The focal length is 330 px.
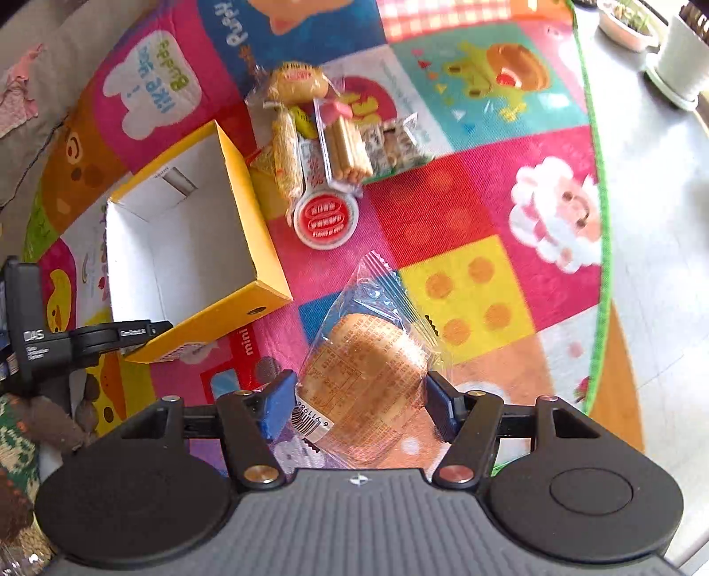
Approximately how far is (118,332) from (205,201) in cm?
18.5

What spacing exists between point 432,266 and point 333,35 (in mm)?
314

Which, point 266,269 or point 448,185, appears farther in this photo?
point 448,185

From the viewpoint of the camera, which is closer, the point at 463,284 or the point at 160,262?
the point at 463,284

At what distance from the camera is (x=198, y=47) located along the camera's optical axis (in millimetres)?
273

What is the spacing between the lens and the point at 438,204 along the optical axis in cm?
30.6

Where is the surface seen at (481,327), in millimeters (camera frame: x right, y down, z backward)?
(109, 23, -283)

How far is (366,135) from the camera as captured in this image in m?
0.30

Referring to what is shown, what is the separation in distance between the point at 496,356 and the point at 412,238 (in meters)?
0.14

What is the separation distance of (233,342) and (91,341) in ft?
0.49

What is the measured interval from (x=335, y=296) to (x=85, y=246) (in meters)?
0.45

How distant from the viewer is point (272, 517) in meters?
0.04

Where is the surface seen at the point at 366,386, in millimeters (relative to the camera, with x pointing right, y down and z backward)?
(2, 33, -128)

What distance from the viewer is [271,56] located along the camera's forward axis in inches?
12.39

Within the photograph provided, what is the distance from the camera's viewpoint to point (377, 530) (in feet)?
0.14

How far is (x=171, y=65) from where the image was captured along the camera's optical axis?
28.0 cm

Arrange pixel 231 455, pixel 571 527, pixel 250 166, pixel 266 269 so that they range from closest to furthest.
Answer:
1. pixel 571 527
2. pixel 231 455
3. pixel 266 269
4. pixel 250 166

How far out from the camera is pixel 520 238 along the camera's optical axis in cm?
28.8

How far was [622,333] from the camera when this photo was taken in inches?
10.11

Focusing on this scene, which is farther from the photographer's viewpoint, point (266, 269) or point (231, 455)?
point (266, 269)

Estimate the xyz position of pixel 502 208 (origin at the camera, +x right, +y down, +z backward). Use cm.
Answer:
(14.0, -9.2, -29.5)

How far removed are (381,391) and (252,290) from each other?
0.511 feet

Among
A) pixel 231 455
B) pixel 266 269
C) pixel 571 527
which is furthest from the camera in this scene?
pixel 266 269
